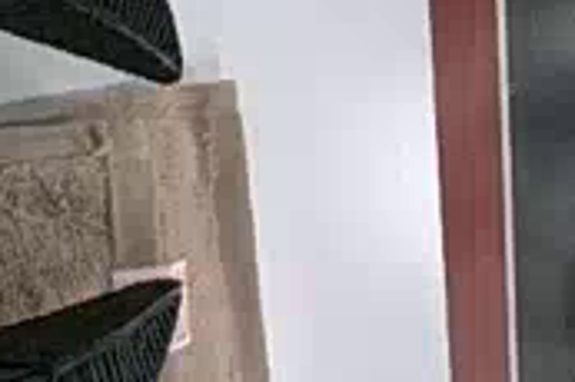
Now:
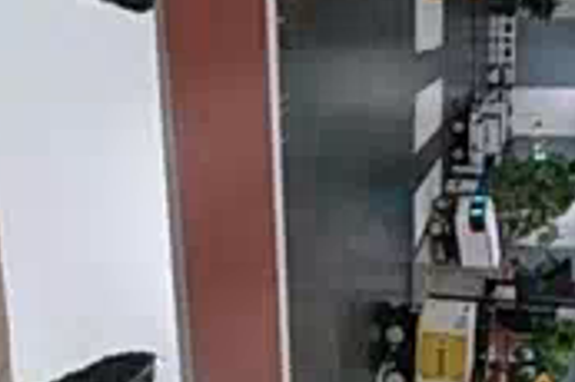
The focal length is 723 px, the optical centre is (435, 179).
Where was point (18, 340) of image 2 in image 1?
[283, 381]
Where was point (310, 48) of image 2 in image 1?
out of view
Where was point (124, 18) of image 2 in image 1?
out of view
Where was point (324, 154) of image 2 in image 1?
[550, 107]
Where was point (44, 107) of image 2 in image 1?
[308, 75]
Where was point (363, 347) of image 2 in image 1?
out of view
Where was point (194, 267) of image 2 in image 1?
hidden
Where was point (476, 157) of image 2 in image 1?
out of view
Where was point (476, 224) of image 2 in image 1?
out of view
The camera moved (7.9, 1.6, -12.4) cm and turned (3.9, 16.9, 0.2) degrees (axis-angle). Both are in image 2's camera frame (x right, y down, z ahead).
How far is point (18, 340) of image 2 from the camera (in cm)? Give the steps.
Match in image 1: (283, 381)
Lens distortion: small
With the camera's turn undone = (283, 381) rotated by (-3.9, -16.9, -0.2) degrees = (32, 464)
Shift in y = 464 - 340 = 124 px
Pixels from centre = 464 - 179 = 285 px
Depth = (focal length * move down - pixels from centre * move ahead) / shift = (723 * 1.6 - 285 * (-12.4)) / 124 = (1156.8 - (-3534)) / 124 = 4690.8 / 124 = 37.8 cm
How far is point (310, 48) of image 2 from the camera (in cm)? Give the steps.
Match in image 1: out of view, so can't triangulate
Depth by eye ~ 361.1 cm
